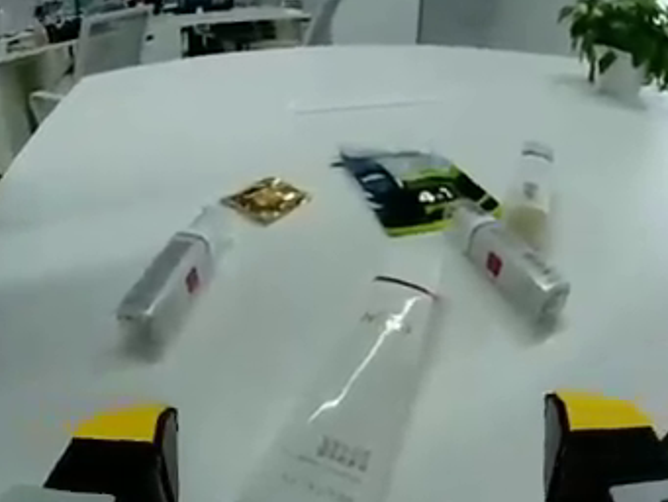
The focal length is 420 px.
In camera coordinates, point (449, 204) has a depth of 0.369 m.
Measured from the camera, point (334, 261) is 0.311 m away.
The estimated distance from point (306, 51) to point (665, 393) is 1.089 m.
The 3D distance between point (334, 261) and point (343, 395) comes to 0.131 m.
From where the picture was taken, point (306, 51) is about 1.032 m away.
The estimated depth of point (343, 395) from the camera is 0.196 m.
